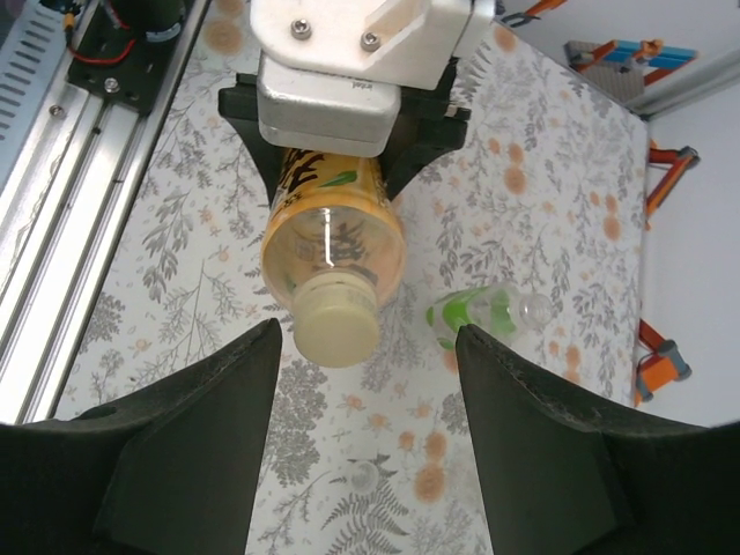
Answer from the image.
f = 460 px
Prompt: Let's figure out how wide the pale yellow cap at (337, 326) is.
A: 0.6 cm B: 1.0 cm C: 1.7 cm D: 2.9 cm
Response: D: 2.9 cm

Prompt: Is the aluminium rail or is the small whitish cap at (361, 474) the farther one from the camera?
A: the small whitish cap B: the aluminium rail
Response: A: the small whitish cap

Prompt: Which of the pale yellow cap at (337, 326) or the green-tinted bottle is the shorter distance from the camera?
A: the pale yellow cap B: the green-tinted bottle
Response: A: the pale yellow cap

